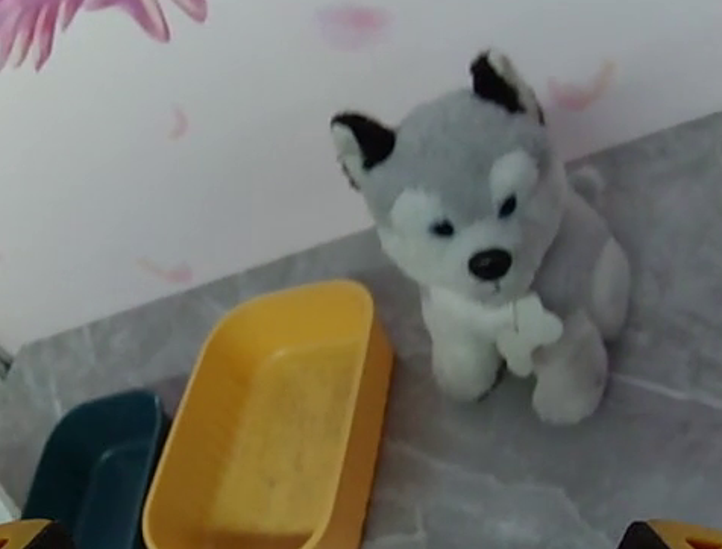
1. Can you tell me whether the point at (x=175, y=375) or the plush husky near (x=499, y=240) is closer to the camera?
The plush husky near (x=499, y=240)
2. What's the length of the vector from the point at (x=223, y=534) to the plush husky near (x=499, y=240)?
About 320 millimeters
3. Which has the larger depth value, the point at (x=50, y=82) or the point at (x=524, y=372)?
The point at (x=50, y=82)
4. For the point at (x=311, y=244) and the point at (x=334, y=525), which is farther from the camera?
The point at (x=311, y=244)
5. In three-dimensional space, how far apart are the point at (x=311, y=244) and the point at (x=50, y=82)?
About 320 millimeters
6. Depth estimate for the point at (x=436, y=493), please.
About 413 millimeters
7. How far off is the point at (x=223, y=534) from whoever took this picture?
About 463 millimeters
